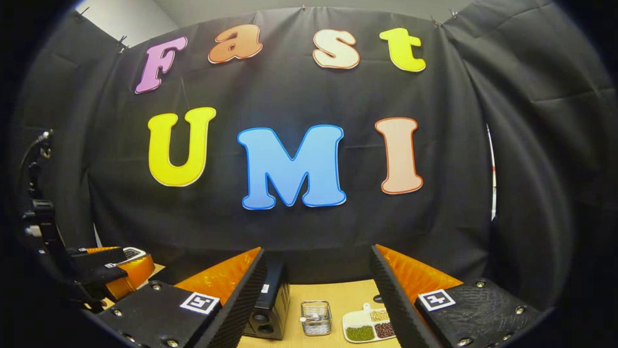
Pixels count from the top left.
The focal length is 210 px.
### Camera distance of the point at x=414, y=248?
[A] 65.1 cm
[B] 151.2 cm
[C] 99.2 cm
A

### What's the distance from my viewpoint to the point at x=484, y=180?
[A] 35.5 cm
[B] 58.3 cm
B

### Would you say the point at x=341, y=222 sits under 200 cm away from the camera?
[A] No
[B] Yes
B

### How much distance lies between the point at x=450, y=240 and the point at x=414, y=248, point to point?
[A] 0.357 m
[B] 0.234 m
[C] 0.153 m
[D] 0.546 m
C

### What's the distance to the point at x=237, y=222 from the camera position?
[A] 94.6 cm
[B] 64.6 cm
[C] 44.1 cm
B

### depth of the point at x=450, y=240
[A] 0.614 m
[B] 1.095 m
A

